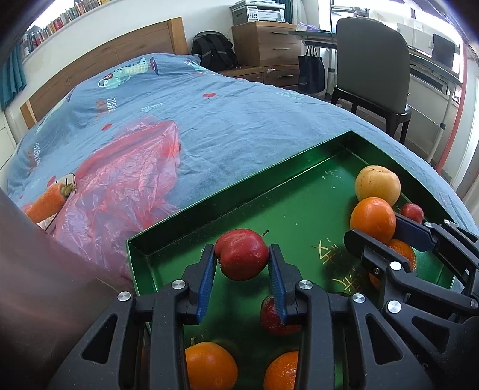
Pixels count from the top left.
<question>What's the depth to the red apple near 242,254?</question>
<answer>The red apple near 242,254 sits about 102 mm away.</answer>
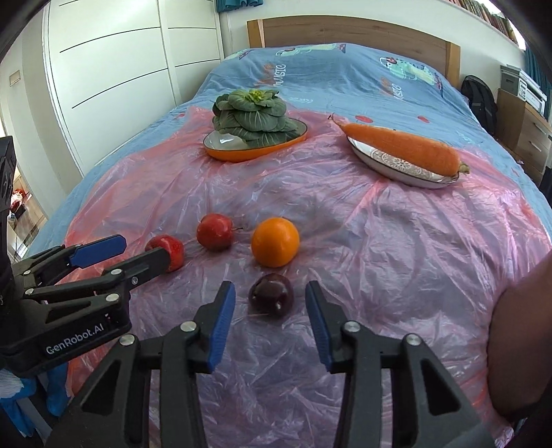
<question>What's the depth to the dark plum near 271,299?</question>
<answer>The dark plum near 271,299 sits about 131 mm away.</answer>
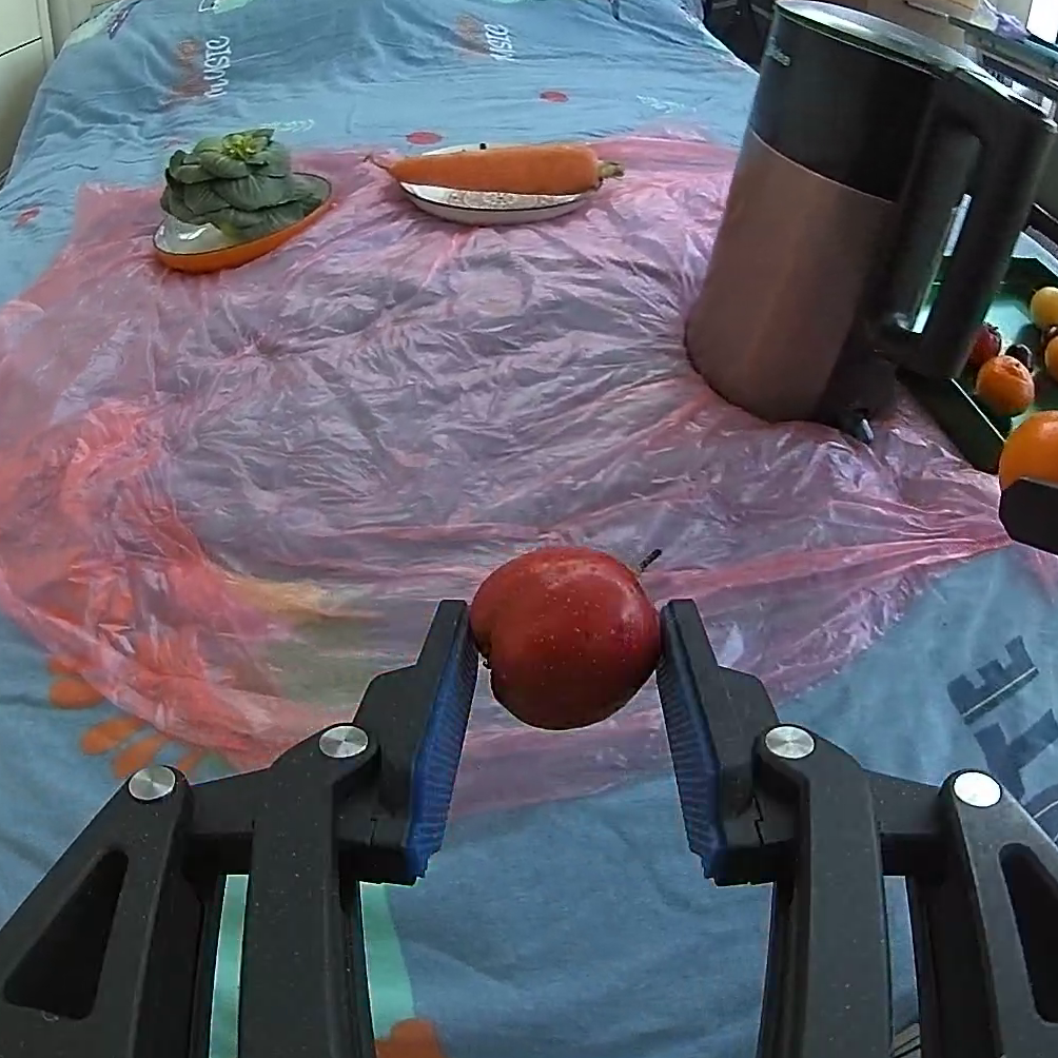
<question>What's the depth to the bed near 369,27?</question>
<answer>The bed near 369,27 sits about 944 mm away.</answer>
